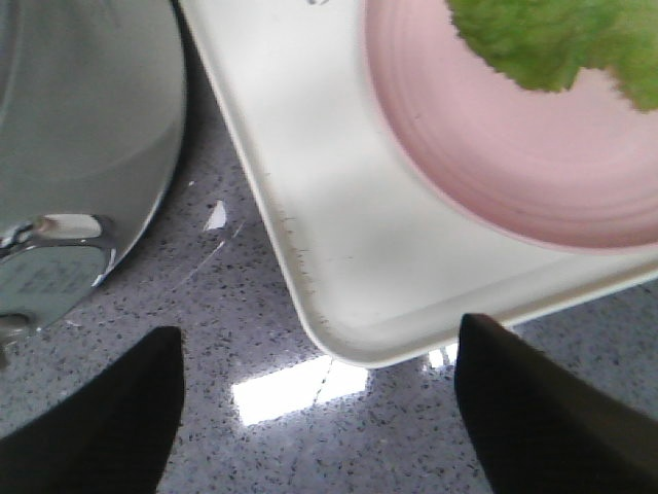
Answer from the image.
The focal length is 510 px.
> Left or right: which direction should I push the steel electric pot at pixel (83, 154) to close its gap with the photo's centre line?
Right.
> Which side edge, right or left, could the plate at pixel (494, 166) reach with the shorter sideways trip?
Right.
